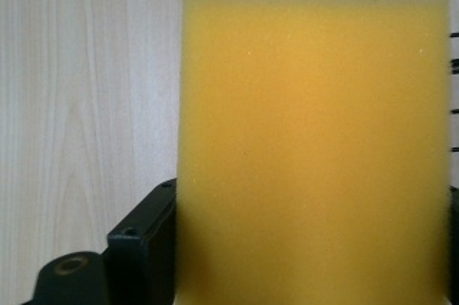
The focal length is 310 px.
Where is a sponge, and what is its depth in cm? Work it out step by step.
Location: (313, 163)
Opposite edges: (178, 171), (448, 171)
Size in the image = 448 − 178 = 270 px
Actual size ≈ 6.7 cm
Distance = focal length × actual size ÷ size in the image = 310 × 6.7 ÷ 270 = 7.7 cm
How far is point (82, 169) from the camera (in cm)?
18.2
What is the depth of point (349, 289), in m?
0.071
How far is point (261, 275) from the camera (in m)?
0.072
